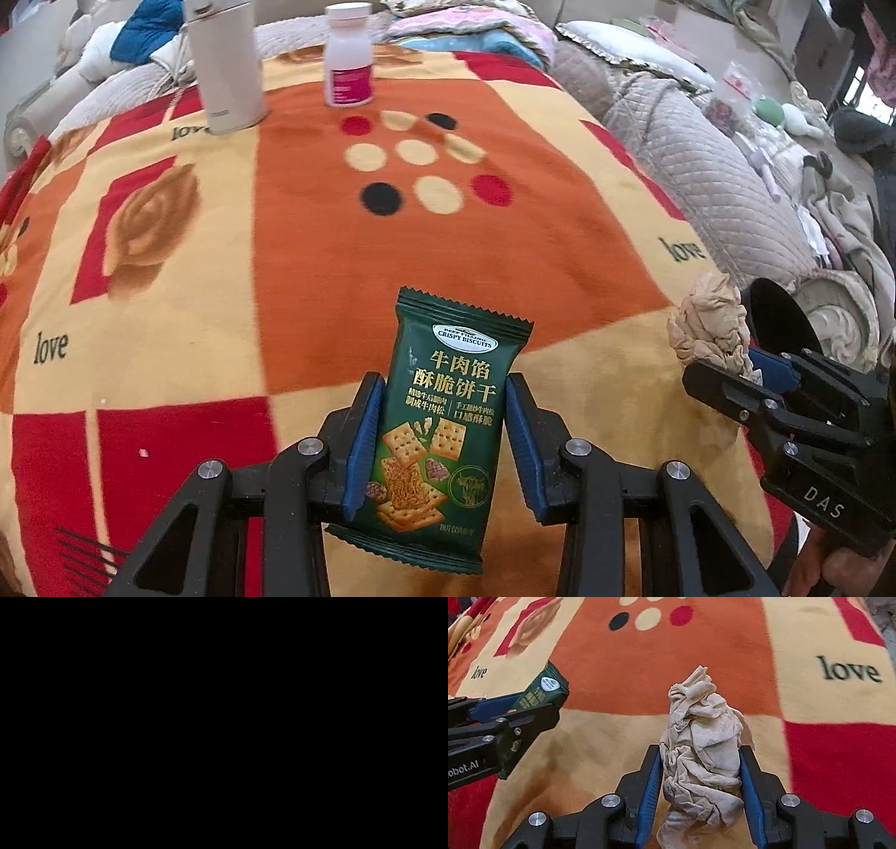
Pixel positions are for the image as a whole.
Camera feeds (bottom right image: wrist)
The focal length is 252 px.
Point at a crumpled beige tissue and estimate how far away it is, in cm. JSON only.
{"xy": [701, 755], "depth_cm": 10.0}
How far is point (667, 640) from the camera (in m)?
0.24
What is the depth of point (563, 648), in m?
0.28
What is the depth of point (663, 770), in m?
0.11
